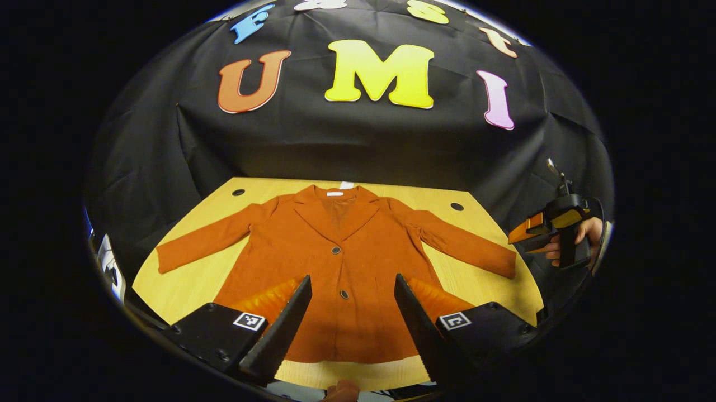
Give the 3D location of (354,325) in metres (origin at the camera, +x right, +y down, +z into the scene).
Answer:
(-0.003, 0.226, 0.236)

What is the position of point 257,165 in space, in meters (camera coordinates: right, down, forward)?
(-0.421, -0.194, 0.657)

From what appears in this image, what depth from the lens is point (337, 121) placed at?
0.530 meters

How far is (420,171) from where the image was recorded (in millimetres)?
654

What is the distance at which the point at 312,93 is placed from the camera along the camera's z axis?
1.551 ft

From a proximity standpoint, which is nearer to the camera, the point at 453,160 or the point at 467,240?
the point at 467,240

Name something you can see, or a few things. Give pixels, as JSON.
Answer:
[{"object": "bench", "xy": [184, 285]}]

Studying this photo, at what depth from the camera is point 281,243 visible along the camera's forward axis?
0.403 m

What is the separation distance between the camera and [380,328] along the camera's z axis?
0.229 meters

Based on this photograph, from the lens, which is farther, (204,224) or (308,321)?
(204,224)

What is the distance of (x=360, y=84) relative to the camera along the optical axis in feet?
1.489

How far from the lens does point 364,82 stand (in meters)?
0.450

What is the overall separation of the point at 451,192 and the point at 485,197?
213mm

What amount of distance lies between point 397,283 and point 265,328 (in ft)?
0.346

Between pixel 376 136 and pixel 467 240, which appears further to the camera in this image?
pixel 376 136

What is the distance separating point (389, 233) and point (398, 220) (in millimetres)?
62

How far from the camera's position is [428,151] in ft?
1.938

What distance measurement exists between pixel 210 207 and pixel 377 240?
0.610 m
